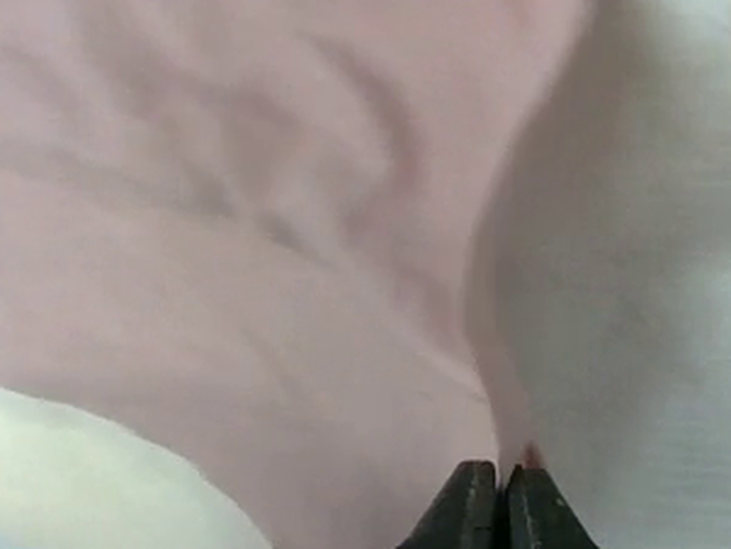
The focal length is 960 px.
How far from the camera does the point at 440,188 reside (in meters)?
0.215

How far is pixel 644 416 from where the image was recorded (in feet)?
0.759

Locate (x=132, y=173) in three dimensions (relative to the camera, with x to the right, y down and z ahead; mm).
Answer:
(-57, -24, 247)

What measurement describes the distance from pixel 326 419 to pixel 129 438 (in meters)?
0.072

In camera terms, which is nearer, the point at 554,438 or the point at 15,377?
the point at 554,438

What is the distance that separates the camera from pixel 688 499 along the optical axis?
233 mm

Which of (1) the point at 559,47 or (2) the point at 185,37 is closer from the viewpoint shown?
(1) the point at 559,47

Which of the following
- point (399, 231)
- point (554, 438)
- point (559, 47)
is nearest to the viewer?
point (559, 47)

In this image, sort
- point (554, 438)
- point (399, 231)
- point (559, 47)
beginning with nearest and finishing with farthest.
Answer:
point (559, 47) < point (399, 231) < point (554, 438)

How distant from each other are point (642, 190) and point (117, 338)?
0.149 m

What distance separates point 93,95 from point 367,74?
0.073 m

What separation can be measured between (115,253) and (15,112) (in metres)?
0.042

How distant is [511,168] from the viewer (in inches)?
8.21

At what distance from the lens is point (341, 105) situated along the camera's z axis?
0.706 ft

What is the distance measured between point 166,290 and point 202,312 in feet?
0.036

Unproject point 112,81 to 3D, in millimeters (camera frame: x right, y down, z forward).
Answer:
(-59, -45, 238)

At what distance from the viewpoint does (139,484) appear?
0.301 meters

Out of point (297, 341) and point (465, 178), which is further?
point (297, 341)

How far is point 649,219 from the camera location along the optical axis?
21.4 cm

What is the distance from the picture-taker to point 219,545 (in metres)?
0.295

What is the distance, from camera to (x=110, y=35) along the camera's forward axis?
233 millimetres

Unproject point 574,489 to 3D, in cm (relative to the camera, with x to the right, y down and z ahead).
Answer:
(5.6, 5.8, 24.8)

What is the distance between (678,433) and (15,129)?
7.27 inches
